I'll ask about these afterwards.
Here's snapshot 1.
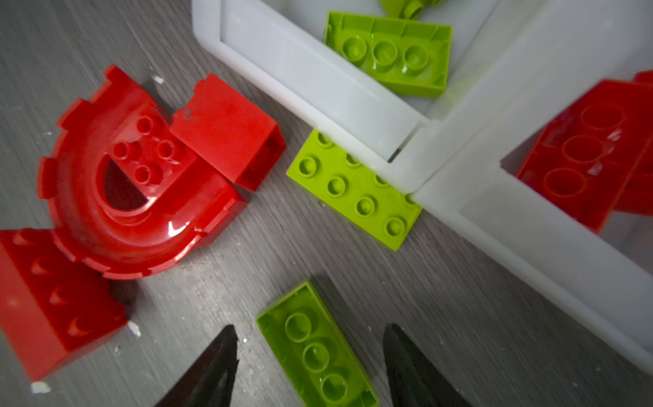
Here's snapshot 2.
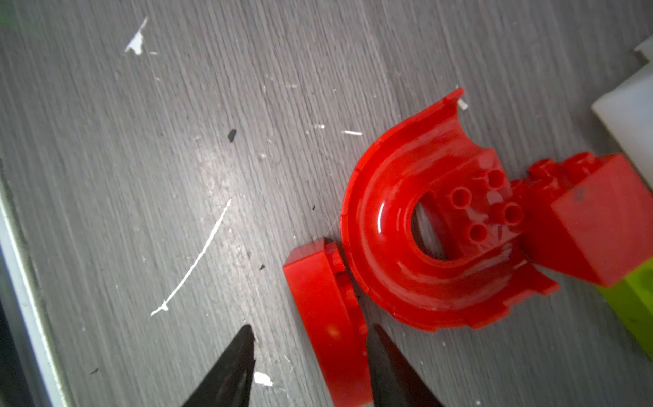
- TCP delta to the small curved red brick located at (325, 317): right 0.6 centimetres; up 0.6 centimetres; forward 0.3 centimetres
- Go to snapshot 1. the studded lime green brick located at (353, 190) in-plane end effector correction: right 2.1 centimetres; up 4.4 centimetres
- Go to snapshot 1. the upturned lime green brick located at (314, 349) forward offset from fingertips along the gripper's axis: 1.0 centimetres
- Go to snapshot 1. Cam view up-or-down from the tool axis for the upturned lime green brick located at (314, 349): down
